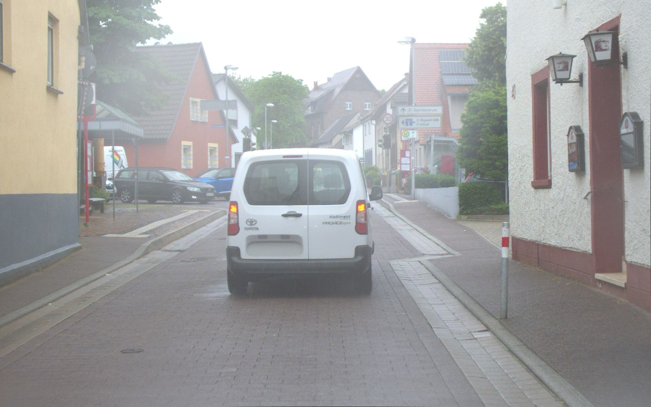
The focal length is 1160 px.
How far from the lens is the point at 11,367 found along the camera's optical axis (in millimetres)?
9505

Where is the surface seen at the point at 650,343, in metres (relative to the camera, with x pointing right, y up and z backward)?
(2.71, -1.18, -9.61)

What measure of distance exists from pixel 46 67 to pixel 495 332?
30.0 ft

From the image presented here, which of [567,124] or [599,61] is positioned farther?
[567,124]

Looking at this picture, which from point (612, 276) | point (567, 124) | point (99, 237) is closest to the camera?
point (612, 276)

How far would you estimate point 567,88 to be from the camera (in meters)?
14.6

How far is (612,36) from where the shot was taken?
12.6m

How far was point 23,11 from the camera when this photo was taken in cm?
1569

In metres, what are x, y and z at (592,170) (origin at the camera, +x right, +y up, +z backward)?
(3.07, 0.32, -13.28)

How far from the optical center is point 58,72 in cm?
1869

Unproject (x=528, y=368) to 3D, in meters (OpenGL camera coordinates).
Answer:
(1.61, -1.31, -9.08)

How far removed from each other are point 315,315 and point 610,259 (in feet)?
11.1

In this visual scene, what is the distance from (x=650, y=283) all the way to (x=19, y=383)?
5930 mm

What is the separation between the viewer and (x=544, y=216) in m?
16.5

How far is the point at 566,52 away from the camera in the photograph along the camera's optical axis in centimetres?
1461

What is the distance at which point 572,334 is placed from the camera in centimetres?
1023

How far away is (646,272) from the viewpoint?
11.1 metres

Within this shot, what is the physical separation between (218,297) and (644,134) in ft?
18.6

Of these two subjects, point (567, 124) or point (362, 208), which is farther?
point (567, 124)

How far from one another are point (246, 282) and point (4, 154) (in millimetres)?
3623

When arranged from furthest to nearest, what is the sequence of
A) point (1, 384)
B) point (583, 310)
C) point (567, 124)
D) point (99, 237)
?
point (99, 237)
point (567, 124)
point (583, 310)
point (1, 384)

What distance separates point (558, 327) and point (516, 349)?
3.87 ft

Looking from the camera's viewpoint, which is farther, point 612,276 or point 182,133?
point 182,133
